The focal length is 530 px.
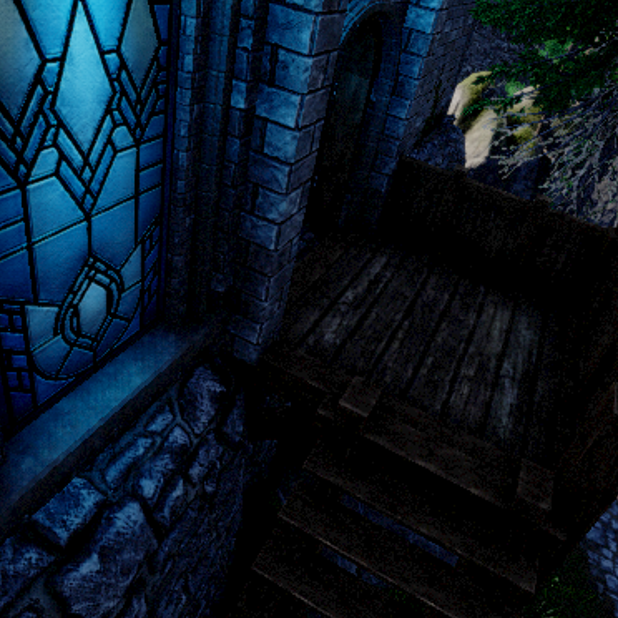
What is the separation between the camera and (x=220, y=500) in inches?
196

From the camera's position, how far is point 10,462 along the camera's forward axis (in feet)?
9.87

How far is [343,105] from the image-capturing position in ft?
19.0

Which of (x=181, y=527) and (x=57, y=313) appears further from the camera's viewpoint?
(x=181, y=527)

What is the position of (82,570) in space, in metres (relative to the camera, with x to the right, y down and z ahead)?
(-1.35, 1.54, 3.43)

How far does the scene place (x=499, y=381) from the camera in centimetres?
522

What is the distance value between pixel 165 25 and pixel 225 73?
429 millimetres

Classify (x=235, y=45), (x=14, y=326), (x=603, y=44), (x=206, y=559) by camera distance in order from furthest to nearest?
(x=603, y=44), (x=206, y=559), (x=235, y=45), (x=14, y=326)

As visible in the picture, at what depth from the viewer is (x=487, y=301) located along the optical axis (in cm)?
628

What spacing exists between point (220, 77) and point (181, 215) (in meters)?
0.91

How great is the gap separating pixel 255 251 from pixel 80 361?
4.77 ft

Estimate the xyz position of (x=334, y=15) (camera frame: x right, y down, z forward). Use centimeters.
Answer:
(16, -185, 316)

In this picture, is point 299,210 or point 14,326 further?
point 299,210

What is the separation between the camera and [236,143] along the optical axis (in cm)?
350

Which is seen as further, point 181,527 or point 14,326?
point 181,527

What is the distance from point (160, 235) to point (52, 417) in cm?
124

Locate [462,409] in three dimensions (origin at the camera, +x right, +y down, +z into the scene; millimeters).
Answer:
(1391, 877, 4841)

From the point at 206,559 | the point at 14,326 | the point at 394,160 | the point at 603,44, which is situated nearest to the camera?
the point at 14,326

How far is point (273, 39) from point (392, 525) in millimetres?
8738

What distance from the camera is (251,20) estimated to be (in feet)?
9.88

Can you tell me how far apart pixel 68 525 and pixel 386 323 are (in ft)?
10.9

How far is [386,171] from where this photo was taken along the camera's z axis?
21.2ft

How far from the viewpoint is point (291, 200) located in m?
3.85
